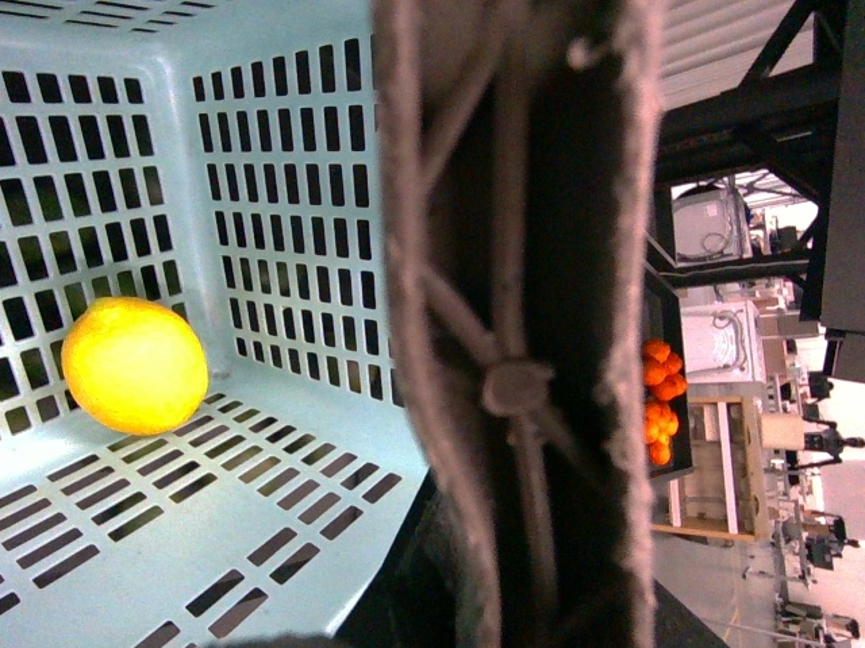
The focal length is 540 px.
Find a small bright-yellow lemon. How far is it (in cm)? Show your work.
Pixel: (134, 363)
Edge pixels: (77, 319), (194, 412)
Span in pixels = √((194 − 77)² + (412 − 319)²) = 149 px
Actual span ≈ 7.2 cm
Distance from the camera = focal length × actual span ÷ span in pixels = 540 × 7.2 ÷ 149 = 26.1 cm
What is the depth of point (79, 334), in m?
0.253
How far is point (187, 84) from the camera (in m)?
0.295
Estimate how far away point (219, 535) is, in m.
0.242
